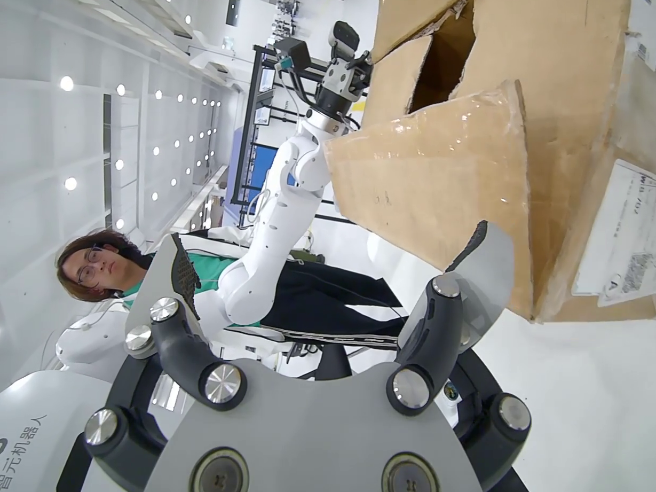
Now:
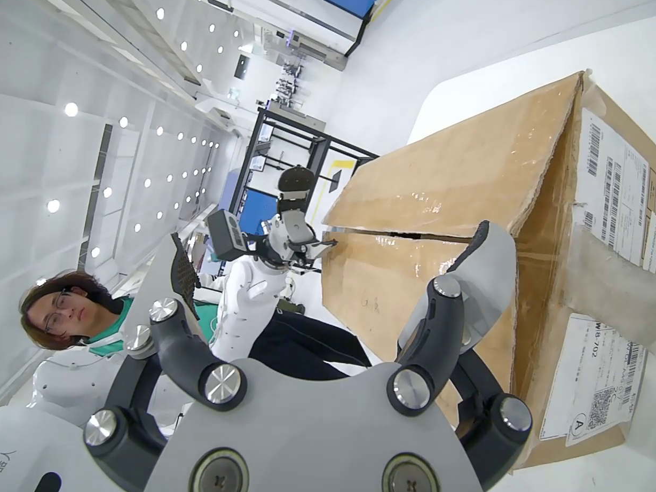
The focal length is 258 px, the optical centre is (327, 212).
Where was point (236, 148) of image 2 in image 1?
[238, 104]
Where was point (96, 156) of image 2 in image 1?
[101, 129]
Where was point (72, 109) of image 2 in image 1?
[68, 83]
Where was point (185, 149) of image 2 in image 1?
[187, 111]
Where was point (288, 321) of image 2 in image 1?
[310, 270]
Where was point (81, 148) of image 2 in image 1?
[85, 122]
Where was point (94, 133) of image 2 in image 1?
[94, 105]
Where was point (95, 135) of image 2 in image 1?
[96, 108]
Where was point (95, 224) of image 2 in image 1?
[114, 197]
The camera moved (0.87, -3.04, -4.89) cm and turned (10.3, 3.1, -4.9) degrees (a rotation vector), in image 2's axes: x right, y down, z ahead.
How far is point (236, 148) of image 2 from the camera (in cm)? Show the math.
Match in image 1: (238, 104)
Lens distortion: small
With the camera's turn undone = (238, 104) rotated by (-10.3, -3.1, 4.9) degrees = (235, 146)
Parallax in y = 146 - 148 = -2 px, too small to triangulate
Depth by eye ~ 602.9 cm
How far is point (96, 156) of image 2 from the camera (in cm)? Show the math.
Match in image 1: (101, 129)
Lens distortion: small
With the camera's turn undone = (101, 129) rotated by (-10.3, -3.1, 4.9) degrees = (93, 156)
Parallax in x = 93 - 96 = -3 px, too small to triangulate
Depth by eye ~ 408.8 cm
